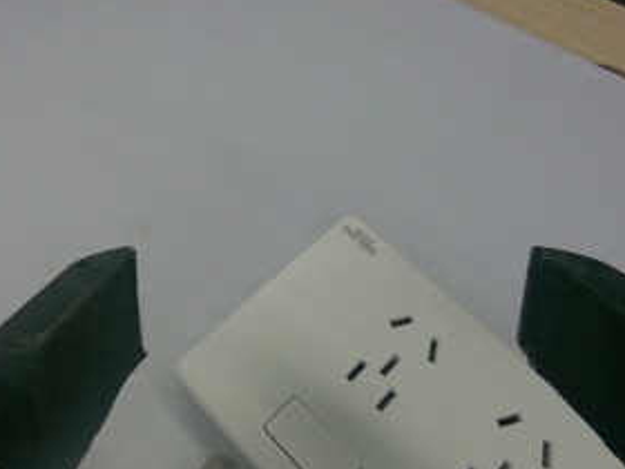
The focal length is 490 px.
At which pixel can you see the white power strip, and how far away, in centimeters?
(416, 405), 15.1 centimeters

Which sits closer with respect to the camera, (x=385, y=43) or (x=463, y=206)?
(x=463, y=206)

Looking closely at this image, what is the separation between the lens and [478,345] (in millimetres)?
162

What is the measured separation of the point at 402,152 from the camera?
229 millimetres

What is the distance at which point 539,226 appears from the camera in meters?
0.217

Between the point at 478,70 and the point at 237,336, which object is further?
the point at 478,70

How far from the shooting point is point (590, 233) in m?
0.217

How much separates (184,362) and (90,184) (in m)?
0.101

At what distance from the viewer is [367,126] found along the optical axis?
9.26 inches

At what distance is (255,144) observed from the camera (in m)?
0.224

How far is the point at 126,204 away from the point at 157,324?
5.7 centimetres

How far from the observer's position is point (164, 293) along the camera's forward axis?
18.6 cm

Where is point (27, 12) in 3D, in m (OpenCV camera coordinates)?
(-0.153, -0.120, 0.253)

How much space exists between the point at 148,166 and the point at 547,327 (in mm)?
175

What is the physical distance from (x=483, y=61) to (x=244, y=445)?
0.226 meters

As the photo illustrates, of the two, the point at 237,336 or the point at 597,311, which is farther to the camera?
the point at 237,336

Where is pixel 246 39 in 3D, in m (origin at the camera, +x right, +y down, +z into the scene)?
(-0.035, -0.104, 0.257)

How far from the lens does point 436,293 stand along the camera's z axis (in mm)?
170
